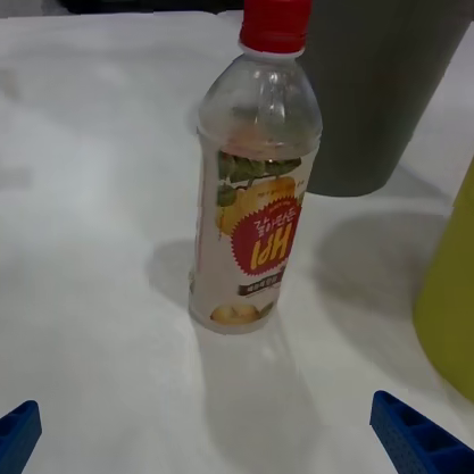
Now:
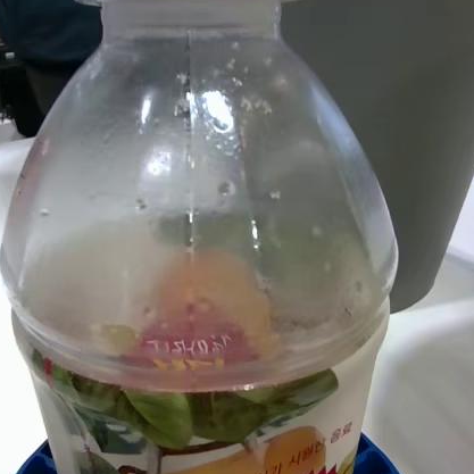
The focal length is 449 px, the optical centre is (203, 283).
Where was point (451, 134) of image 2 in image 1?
[406, 80]
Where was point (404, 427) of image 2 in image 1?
[336, 253]
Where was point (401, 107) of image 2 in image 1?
[377, 58]
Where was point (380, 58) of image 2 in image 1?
[368, 25]
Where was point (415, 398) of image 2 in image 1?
[348, 241]
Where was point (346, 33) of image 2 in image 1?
[351, 6]
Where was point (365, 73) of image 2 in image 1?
[358, 33]
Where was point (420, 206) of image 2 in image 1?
[380, 125]
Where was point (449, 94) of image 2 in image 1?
[407, 55]
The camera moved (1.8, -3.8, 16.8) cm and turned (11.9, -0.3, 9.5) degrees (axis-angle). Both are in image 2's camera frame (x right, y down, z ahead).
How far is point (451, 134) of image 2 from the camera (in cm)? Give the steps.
Match in image 1: (406, 80)
Lens distortion: too large to triangulate
Depth ≈ 23.4 cm
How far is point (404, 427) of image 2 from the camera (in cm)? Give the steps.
Match in image 1: (336, 253)
Lens distortion: small
Corrected for the turn = (336, 253) rotated by (-11.9, 0.3, -9.5) degrees = (340, 324)
Disparity in y = 324 - 427 = -103 px
Pixels from centre = 324 - 283 = 41 px
Depth = (focal length × move down - pixels from centre × move ahead) / disparity = (449 × (-3.8) - 41 × 16.8) / (-103) = (-1706.2 - 688.8) / (-103) = -2395 / (-103) = 23.3 cm
